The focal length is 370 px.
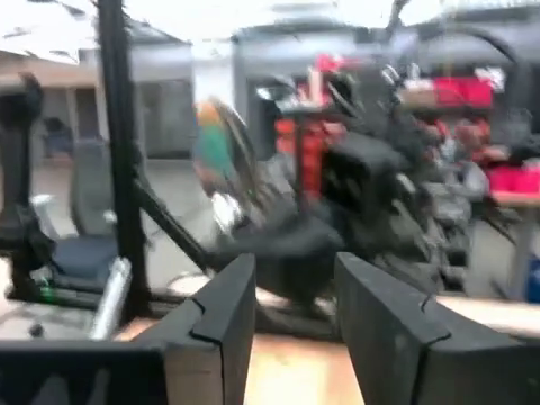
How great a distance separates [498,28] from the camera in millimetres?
3992

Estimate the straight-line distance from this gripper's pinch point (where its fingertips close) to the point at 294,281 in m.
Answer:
0.126

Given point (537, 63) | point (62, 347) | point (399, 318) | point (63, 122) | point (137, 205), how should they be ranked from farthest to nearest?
point (63, 122) > point (537, 63) > point (137, 205) > point (399, 318) > point (62, 347)

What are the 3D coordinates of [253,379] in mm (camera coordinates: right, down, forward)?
(-22, 230, 469)

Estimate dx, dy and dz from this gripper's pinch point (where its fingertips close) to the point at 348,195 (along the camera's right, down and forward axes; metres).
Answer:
(0.049, -0.024, 0.155)

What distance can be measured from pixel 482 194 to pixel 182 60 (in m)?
3.902

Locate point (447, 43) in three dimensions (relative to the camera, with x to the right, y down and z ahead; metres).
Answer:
(1.997, -1.799, 4.161)

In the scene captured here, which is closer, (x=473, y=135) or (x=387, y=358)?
(x=387, y=358)

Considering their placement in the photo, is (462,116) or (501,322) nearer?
(501,322)

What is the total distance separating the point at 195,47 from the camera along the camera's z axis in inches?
178.41

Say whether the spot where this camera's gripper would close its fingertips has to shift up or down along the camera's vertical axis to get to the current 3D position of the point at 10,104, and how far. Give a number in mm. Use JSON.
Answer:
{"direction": "up", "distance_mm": 182}

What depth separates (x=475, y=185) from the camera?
73.25 inches

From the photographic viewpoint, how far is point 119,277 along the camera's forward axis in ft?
1.875

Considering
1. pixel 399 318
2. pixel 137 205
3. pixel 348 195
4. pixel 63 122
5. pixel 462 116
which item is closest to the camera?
pixel 399 318

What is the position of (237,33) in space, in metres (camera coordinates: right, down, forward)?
(-0.401, -2.090, 4.479)

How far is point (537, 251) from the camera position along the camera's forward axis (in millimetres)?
2860

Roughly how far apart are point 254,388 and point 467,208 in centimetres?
182.0

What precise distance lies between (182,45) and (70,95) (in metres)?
1.489

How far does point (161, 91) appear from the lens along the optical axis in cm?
466.1

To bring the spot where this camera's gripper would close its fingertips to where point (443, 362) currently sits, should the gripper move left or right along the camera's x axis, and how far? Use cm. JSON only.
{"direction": "right", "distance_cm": 1.9}

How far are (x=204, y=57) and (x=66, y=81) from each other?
1.667 metres

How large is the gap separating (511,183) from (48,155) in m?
4.651

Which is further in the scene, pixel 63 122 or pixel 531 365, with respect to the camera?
pixel 63 122

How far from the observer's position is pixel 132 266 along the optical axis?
1.919 ft

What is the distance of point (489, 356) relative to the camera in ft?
0.149

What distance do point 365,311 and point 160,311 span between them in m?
0.584

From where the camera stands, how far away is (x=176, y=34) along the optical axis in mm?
4484
